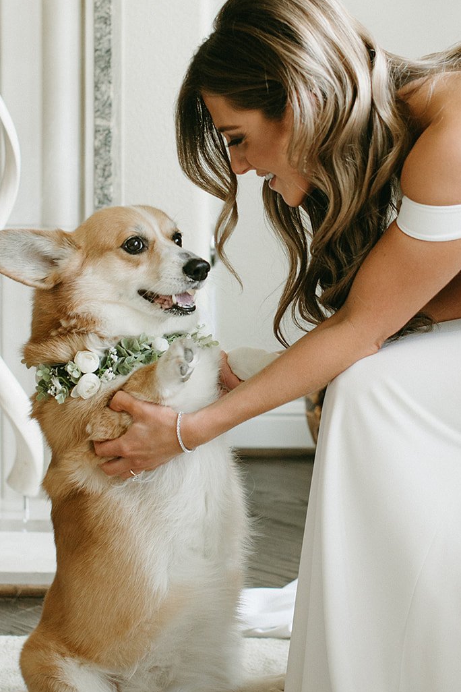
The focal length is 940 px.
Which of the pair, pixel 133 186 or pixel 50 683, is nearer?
pixel 50 683

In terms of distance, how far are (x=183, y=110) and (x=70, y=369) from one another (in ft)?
1.39

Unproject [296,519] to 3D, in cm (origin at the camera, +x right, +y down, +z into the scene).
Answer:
(18, 48, 259)

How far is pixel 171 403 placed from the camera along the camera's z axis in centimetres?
135

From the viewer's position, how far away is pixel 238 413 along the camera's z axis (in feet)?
4.22

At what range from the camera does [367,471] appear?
3.84ft

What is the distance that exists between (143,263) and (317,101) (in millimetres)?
434

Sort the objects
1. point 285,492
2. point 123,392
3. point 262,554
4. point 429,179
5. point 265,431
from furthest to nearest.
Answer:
point 265,431 → point 285,492 → point 262,554 → point 123,392 → point 429,179

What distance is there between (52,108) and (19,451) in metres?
0.90

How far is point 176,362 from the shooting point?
1287 millimetres

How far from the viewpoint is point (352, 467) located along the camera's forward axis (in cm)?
118

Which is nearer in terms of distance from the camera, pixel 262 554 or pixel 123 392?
pixel 123 392

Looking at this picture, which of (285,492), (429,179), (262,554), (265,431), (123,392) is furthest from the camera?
(265,431)

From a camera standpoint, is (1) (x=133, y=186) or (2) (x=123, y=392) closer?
(2) (x=123, y=392)

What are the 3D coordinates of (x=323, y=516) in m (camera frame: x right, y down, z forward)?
(0.12, 0.21, 1.18)

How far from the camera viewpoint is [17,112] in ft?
8.06

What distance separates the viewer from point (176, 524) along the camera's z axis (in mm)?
1348

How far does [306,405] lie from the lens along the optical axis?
2.98m

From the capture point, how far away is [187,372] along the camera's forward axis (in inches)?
51.0

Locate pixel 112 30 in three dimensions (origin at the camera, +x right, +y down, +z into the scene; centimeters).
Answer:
(-31, -82, 241)

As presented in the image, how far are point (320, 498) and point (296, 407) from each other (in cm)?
219

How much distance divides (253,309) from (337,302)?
78.0 inches

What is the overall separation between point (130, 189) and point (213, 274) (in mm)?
670
